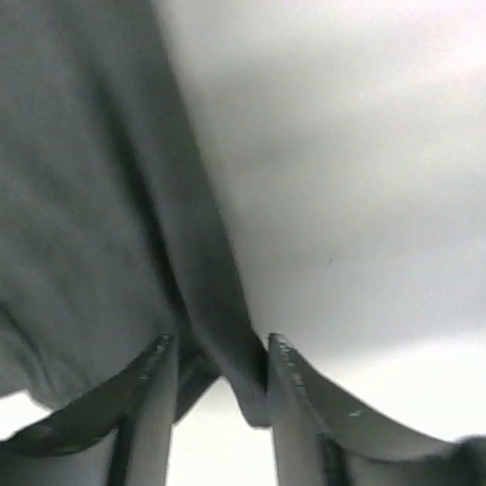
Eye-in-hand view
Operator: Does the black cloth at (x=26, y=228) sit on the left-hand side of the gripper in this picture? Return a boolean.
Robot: true
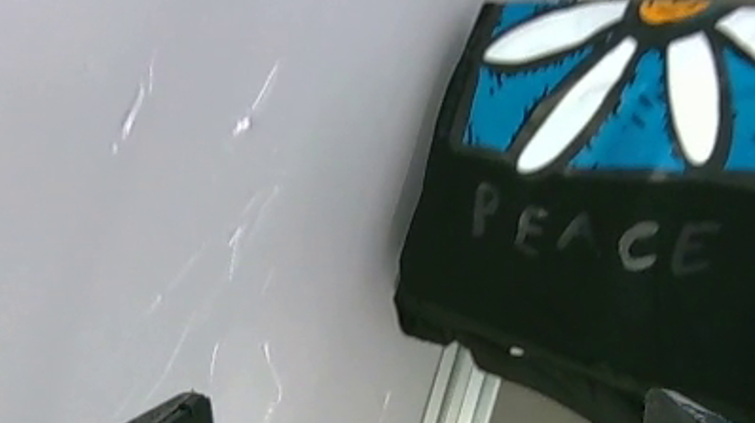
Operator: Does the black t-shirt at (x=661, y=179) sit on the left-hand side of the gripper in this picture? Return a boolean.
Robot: false
